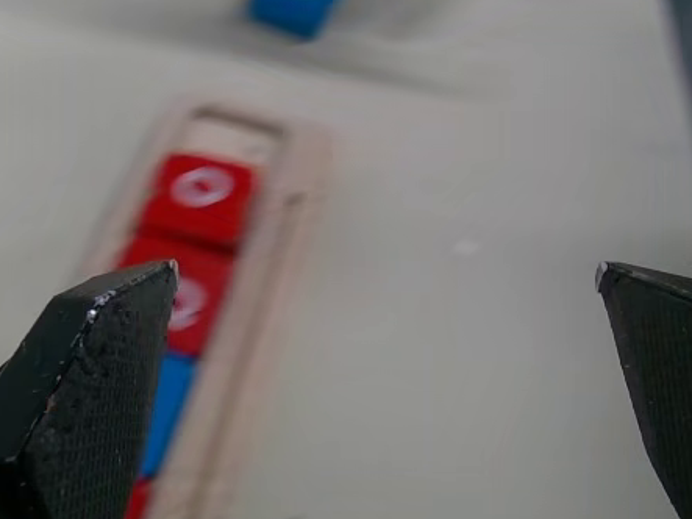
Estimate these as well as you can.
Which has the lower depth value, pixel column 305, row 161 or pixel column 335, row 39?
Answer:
pixel column 305, row 161
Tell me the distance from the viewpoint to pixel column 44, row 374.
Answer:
around 63 mm
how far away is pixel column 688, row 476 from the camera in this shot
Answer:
around 79 mm
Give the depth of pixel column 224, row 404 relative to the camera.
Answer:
around 162 mm
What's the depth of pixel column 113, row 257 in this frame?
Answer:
around 174 mm
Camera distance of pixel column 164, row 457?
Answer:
around 152 mm
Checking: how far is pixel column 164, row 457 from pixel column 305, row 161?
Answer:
around 102 mm
